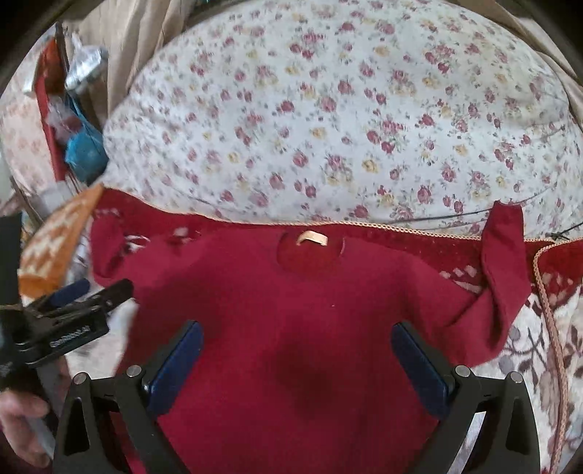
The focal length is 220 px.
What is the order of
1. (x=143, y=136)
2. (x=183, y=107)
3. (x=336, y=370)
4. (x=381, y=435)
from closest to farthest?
(x=381, y=435)
(x=336, y=370)
(x=183, y=107)
(x=143, y=136)

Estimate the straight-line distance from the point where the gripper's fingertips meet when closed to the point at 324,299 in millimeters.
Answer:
127

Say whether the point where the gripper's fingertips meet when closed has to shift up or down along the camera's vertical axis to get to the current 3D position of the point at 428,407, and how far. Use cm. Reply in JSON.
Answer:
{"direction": "down", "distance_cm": 2.2}

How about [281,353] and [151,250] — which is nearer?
[281,353]

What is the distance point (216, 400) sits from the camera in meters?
0.173

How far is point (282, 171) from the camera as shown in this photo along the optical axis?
1.248 ft

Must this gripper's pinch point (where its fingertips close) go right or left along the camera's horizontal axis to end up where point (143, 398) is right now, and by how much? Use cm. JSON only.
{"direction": "left", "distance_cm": 5.3}

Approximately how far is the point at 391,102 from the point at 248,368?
0.448 meters

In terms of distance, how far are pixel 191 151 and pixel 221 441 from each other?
529 millimetres

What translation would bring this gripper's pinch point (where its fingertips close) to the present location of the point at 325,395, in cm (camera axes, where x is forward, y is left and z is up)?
(3.9, -2.7, -8.3)

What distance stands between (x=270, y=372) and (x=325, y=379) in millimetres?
52

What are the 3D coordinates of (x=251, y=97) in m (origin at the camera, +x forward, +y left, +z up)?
(0.354, 0.082, 0.316)

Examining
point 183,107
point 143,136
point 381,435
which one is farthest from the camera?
point 143,136

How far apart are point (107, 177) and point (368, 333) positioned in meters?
0.920

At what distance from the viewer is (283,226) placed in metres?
0.404

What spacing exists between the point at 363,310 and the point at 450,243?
22.5 centimetres

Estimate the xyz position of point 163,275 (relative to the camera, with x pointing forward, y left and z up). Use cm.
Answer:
(28.5, 18.7, -2.5)

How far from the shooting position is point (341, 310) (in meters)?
0.237

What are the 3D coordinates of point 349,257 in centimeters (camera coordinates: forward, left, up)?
(29.8, -7.6, 0.1)

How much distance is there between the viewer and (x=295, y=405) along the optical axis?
164mm

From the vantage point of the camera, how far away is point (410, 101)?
0.287 metres

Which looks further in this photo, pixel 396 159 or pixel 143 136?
pixel 143 136

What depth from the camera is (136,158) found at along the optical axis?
0.491m

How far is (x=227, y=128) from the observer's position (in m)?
0.400

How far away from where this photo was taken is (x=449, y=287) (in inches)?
9.30

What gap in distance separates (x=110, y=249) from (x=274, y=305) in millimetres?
421

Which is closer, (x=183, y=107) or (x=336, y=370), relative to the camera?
(x=336, y=370)
